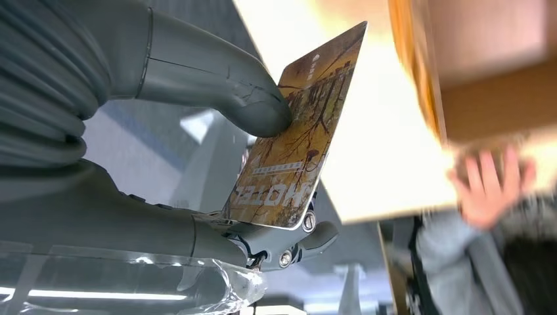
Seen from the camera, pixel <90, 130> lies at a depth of 64.2 in.
